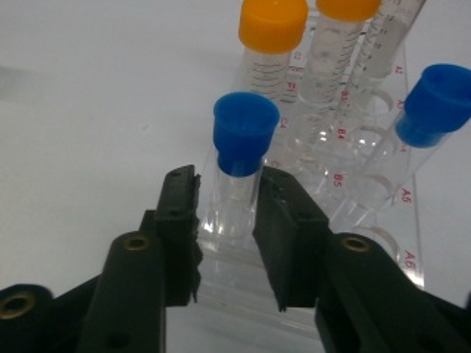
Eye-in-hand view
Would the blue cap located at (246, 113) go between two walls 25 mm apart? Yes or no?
yes
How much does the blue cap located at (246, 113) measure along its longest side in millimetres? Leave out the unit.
18
